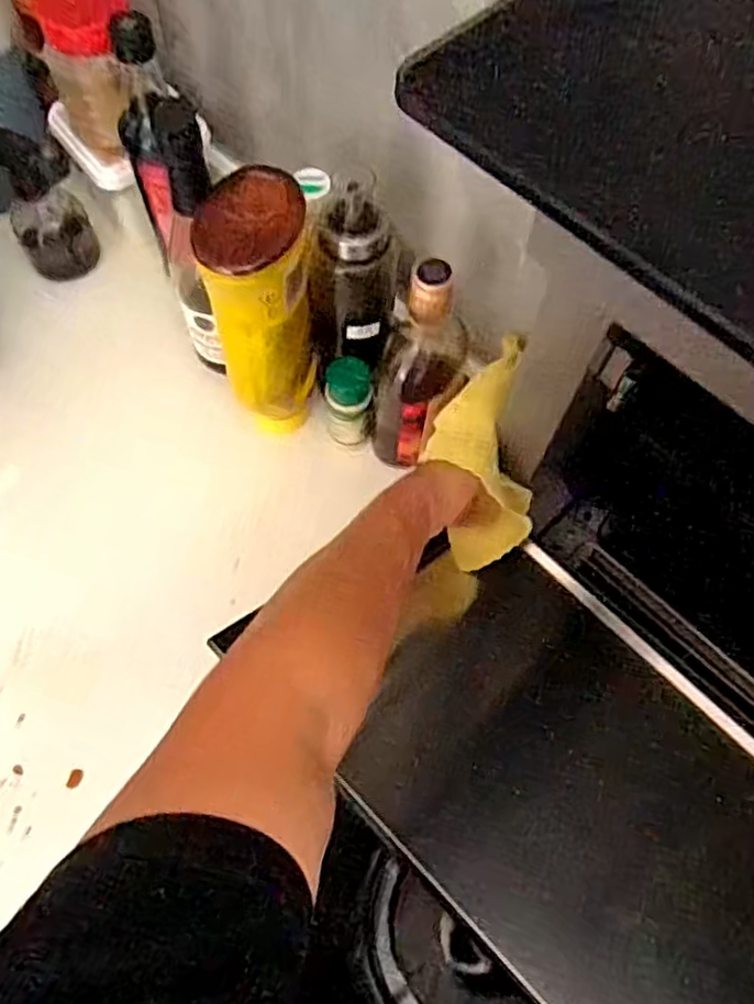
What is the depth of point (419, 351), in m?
0.526
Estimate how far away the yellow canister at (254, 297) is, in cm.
55.3
